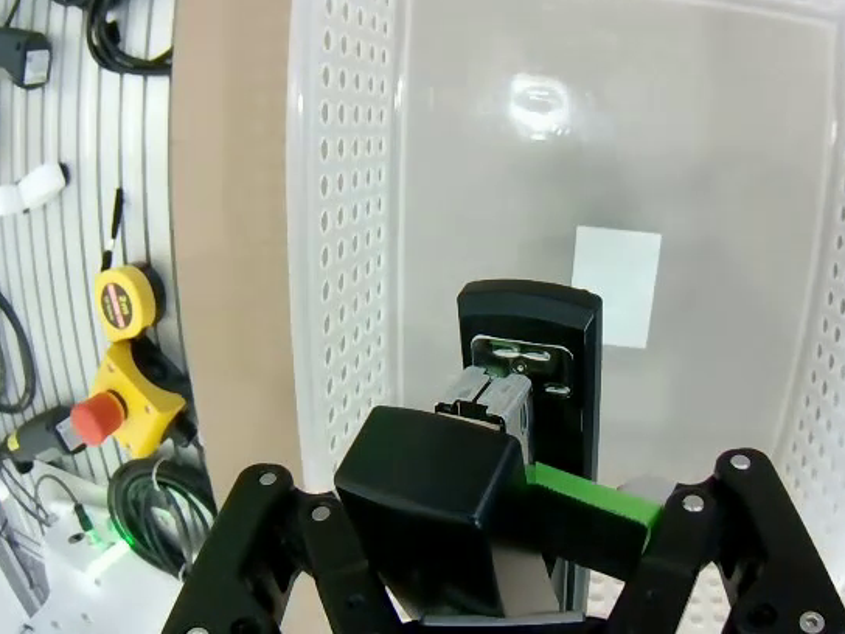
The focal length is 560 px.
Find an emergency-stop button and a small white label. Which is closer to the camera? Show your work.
Emergency-stop button: pixel (104, 409), depth ≈ 37.0 cm
Small white label: pixel (617, 286), depth ≈ 23.3 cm
Depths: 23.3 < 37.0
Closer: small white label
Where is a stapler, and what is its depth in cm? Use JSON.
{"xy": [532, 342], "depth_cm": 12.3}
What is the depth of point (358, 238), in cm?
21.0
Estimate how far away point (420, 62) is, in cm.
22.3
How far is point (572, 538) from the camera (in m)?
0.119
